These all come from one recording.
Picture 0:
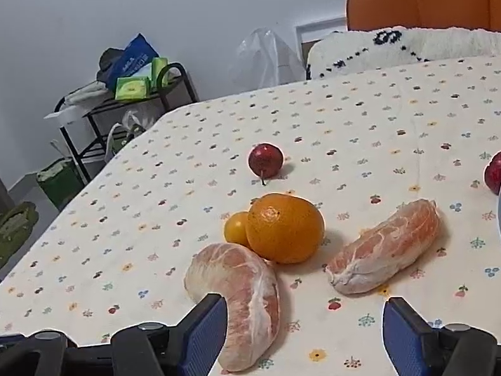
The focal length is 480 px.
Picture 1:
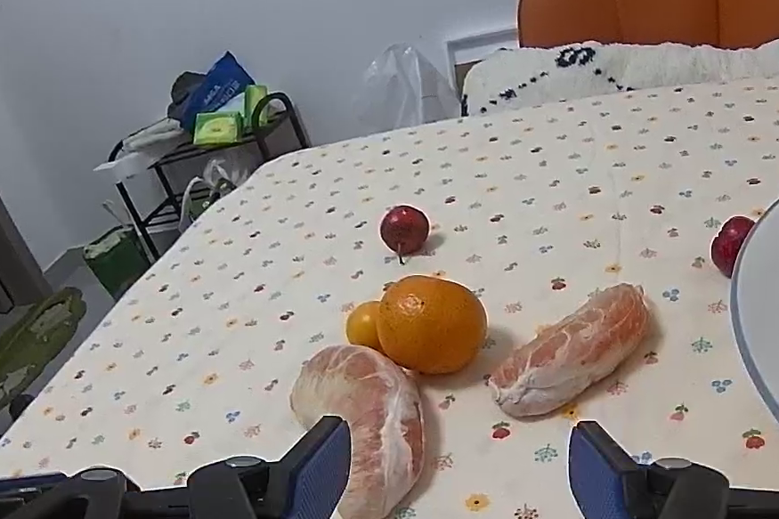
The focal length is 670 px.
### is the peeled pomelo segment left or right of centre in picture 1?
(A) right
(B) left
A

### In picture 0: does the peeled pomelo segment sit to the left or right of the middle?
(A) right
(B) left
A

